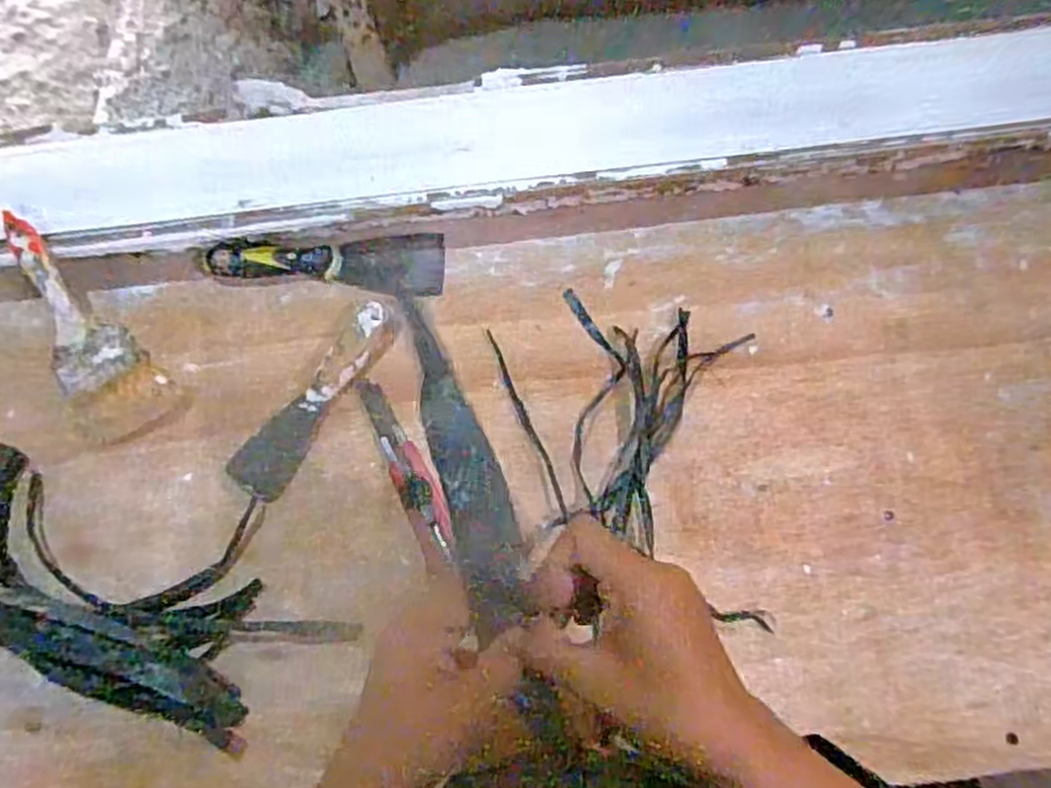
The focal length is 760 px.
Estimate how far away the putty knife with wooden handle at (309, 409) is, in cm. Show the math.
Opposite edges: (389, 309), (245, 490)
Actual size across the line of sight ≈ 17.7 cm
Size in the image = √((389 − 245)² + (490 − 309)²) = 231 px
Depth = focal length × actual size / size in the image = 760 × 17.7 / 231 = 58.2 cm
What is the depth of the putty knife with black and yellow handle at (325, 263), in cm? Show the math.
Opposite edges: (203, 264), (445, 264)
Actual size across the line of sight ≈ 19.9 cm
Size in the image = 445 − 203 = 242 px
Depth = focal length × actual size / size in the image = 760 × 19.9 / 242 = 62.5 cm
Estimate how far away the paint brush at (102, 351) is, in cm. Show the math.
Opposite edges: (0, 211), (177, 410)
Actual size across the line of sight ≈ 20.5 cm
Size in the image = √((177 − 0)² + (410 − 211)²) = 266 px
Depth = focal length × actual size / size in the image = 760 × 20.5 / 266 = 58.6 cm
